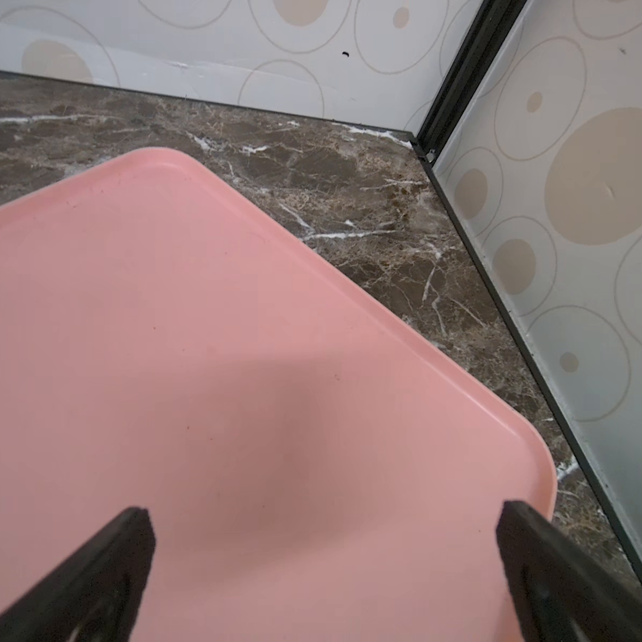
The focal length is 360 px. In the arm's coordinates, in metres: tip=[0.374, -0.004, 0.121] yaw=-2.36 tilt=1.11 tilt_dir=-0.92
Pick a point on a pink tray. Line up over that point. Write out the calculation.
Pink tray: at (110, 349)
Where the gripper would land: (267, 557)
Gap right in the picture ≈ -0.101 m
Gap up in the picture ≈ 0.096 m
Picture right, in the arm's axes = (cos(yaw), sin(yaw)) = (cos(-2.36), sin(-2.36)) = (-0.710, -0.704)
Picture up, in the arm's axes = (-sin(yaw), cos(yaw)) = (0.704, -0.710)
Move = gap right × picture right + gap up × picture up = -0.101 × (-0.710, -0.704) + 0.096 × (0.704, -0.710) = (0.139, 0.003) m
Goal = tip + move = (0.374, -0.004) + (0.139, 0.003) = (0.513, -0.001) m
Distance to move = √(0.139² + 0.003²) = 0.139 m
Lined up before moving (within 0.02 m)? 0.139 ≥ 0.02, so no
